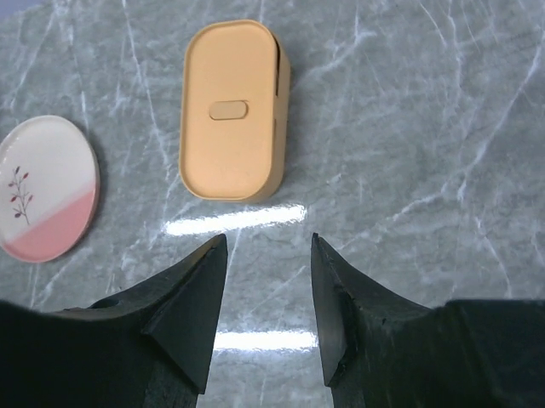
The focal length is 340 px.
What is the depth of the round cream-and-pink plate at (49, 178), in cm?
48.5
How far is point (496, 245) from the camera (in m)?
0.310
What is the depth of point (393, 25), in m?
0.355
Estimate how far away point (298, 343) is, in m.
0.356
